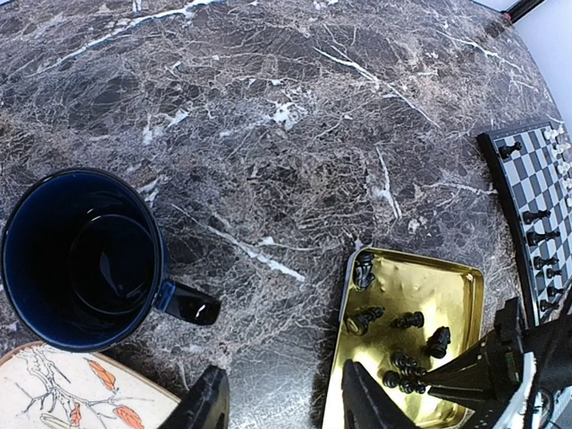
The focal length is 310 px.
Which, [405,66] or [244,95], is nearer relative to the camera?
[244,95]

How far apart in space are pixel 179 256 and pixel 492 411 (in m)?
0.24

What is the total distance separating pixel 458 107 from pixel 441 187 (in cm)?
13.2

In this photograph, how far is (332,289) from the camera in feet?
0.80

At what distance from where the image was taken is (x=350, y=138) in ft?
0.90

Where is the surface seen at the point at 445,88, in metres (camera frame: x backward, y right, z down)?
(-0.336, 0.218, -0.165)

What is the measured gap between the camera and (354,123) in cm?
28.0

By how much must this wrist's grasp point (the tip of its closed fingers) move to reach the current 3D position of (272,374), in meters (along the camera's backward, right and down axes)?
(-0.124, -0.007, 0.068)

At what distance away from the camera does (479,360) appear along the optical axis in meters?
0.18

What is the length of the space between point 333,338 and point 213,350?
97 millimetres

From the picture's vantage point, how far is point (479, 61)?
1.264 ft

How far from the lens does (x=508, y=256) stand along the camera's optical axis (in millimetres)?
316

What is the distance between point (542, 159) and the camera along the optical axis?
364 millimetres

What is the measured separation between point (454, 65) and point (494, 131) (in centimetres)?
11.4

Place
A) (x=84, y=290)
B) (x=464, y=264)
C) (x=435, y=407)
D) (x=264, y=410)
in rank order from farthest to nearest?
(x=464, y=264) → (x=435, y=407) → (x=264, y=410) → (x=84, y=290)

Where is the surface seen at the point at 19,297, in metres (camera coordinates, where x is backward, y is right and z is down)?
(-0.110, -0.128, 0.040)

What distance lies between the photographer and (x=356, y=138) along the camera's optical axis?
0.28 m

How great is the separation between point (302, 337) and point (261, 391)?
0.180 ft

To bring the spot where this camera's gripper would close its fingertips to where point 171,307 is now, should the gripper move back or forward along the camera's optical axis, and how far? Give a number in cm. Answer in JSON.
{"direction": "forward", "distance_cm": 4.3}

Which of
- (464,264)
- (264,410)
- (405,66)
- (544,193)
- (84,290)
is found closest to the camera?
(84,290)

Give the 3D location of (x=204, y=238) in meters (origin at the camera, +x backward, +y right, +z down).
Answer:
(-0.223, -0.055, 0.017)

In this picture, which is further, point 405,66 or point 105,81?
point 405,66

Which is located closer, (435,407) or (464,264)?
(435,407)

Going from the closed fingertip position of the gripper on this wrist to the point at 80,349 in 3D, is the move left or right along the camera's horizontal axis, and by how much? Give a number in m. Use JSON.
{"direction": "left", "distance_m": 0.094}

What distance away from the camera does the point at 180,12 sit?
0.831ft

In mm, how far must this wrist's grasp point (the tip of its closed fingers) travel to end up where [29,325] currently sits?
122

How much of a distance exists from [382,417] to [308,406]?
0.19 meters
